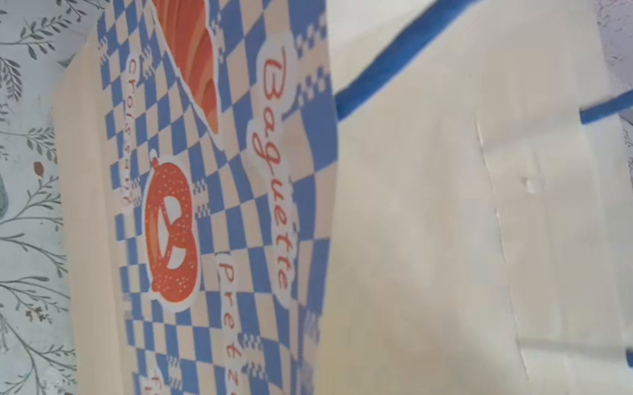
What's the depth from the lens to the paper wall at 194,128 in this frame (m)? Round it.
0.13 m
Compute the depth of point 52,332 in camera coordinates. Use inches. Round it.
12 in
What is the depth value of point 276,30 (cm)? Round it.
9 cm
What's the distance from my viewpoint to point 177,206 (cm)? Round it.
14 cm
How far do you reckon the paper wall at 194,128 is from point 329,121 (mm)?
62 mm
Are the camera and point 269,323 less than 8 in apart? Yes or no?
Yes
